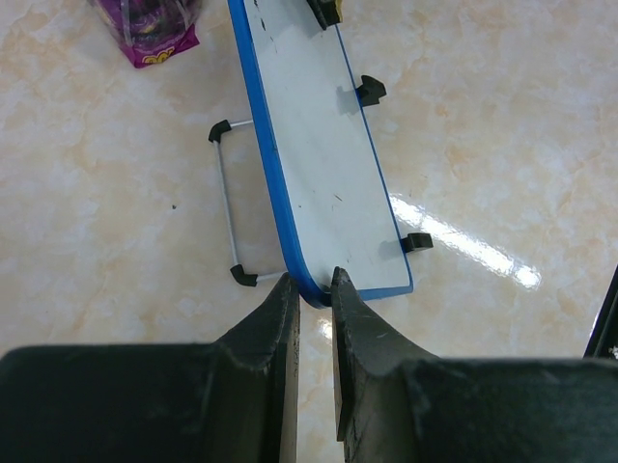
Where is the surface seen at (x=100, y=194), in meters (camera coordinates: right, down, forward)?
(-0.196, -0.035, 0.345)

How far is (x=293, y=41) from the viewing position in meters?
0.209

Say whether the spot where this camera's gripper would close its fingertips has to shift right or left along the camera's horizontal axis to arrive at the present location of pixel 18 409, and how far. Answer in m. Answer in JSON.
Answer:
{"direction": "left", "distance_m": 0.025}

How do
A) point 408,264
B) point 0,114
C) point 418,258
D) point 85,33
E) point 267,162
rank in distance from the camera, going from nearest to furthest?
point 267,162 → point 408,264 → point 418,258 → point 0,114 → point 85,33

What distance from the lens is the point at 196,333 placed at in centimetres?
31.8

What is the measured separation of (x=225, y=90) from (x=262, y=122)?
0.854 feet

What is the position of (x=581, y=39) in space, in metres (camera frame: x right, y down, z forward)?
(0.285, -0.206, 0.397)

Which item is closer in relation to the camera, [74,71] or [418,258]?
[418,258]

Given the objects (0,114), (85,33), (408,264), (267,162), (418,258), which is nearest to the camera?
(267,162)

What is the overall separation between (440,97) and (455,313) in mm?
211

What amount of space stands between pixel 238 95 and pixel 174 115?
0.066 meters

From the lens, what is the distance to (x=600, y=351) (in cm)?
32.2

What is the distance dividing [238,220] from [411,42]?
0.258m

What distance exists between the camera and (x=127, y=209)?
34.2 centimetres

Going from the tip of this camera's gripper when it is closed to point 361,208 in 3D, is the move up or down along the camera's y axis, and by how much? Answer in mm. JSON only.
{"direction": "up", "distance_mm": 34}

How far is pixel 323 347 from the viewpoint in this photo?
31.9cm

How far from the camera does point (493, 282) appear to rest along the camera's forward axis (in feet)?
1.098

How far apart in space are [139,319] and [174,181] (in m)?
0.127

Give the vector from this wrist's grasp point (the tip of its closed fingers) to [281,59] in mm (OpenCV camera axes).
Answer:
(-16, -102, 30)

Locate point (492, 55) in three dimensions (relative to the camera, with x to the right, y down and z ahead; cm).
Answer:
(18.7, -18.5, 39.0)

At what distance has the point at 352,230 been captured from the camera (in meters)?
0.203

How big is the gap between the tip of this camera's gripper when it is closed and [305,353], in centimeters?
18.8

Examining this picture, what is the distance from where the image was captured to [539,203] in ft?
1.158

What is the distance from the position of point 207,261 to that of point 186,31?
234 mm

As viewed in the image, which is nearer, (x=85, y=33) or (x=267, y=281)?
(x=267, y=281)

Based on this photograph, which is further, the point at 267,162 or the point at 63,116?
the point at 63,116

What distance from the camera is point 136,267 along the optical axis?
33.0 centimetres
